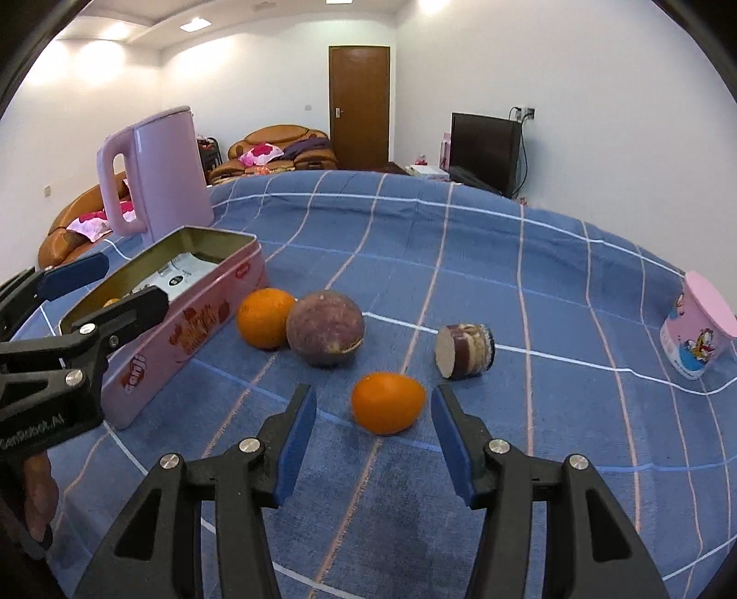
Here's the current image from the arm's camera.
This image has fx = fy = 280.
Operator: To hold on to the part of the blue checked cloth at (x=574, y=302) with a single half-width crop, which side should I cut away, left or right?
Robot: Left
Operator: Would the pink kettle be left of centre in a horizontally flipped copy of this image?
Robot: No
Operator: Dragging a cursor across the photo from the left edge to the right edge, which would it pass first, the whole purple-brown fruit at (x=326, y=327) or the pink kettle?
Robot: The pink kettle
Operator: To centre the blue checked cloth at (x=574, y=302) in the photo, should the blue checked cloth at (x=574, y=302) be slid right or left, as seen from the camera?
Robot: Left
